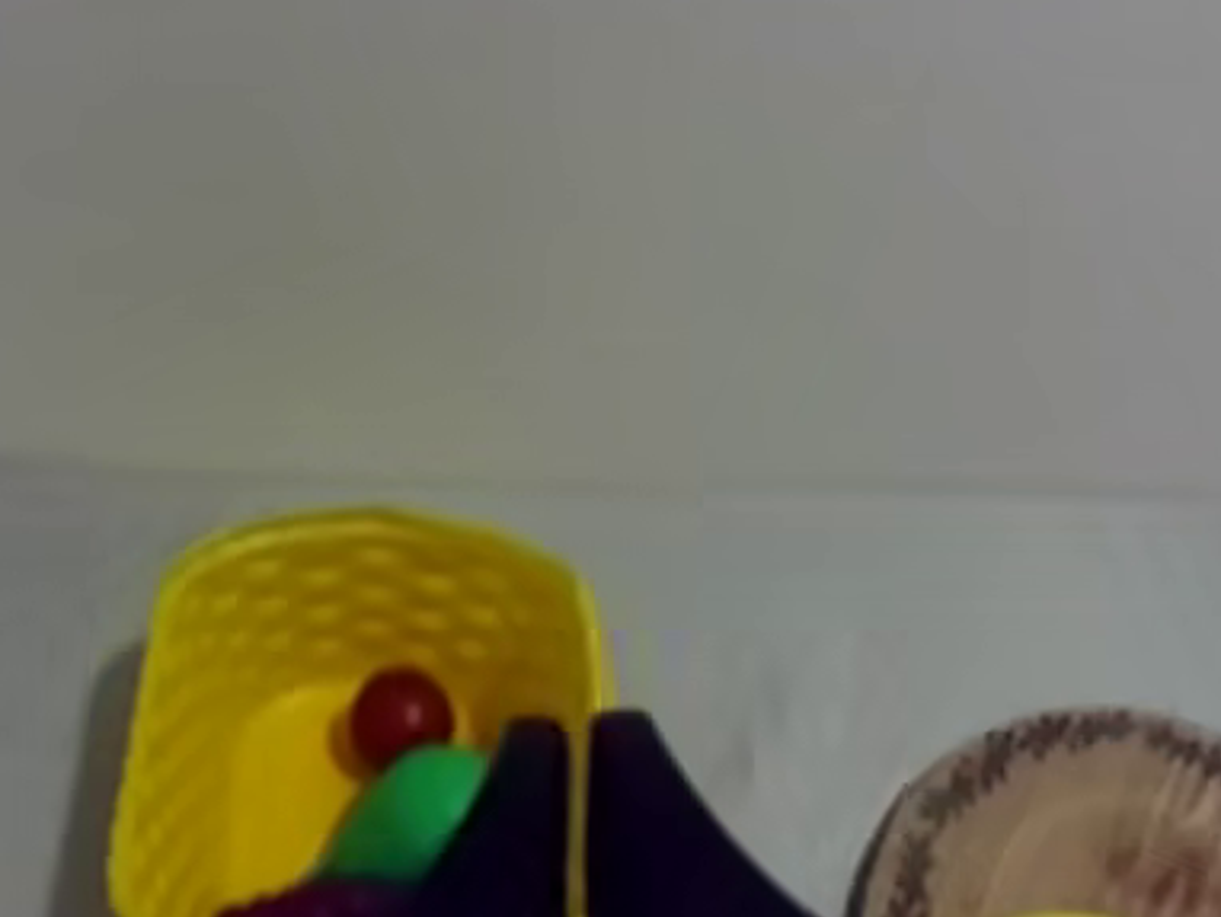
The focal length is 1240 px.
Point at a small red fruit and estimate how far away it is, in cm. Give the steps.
Location: (404, 710)
Endpoints: (350, 732), (442, 694)
Apparent size = √((442 - 350)² + (732 - 694)²) = 100 px
Actual size ≈ 4.7 cm
Distance = focal length · actual size / apparent size = 1240 · 4.7 / 100 = 58.3 cm
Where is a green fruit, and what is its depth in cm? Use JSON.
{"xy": [404, 819], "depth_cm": 49.6}
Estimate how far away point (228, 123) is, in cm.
58.7
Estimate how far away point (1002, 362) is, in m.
0.698
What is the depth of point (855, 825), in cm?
57.0
